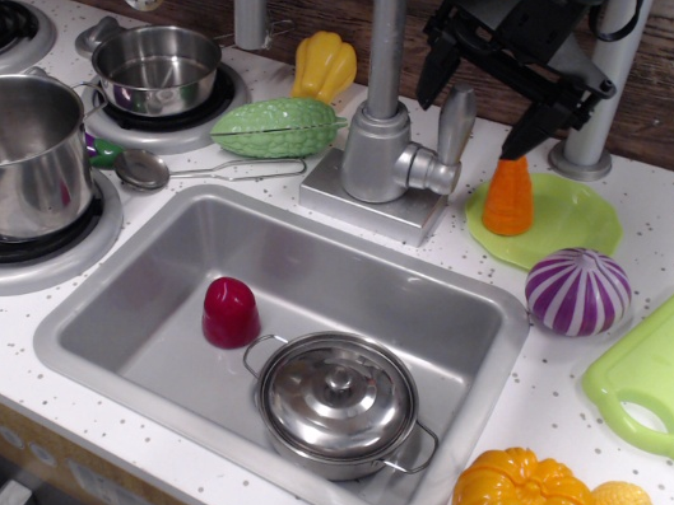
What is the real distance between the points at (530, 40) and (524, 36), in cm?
0.4
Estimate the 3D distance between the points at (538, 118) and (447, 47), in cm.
6.2
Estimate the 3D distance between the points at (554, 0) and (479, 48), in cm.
5.3
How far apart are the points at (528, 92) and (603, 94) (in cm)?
3.9
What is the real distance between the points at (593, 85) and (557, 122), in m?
0.03
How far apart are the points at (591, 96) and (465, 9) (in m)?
0.08
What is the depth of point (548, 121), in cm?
41.6
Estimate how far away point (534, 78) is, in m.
0.42
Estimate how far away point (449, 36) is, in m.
0.41
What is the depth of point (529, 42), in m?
0.39
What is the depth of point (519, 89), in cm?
42.3
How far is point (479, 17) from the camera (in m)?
0.40
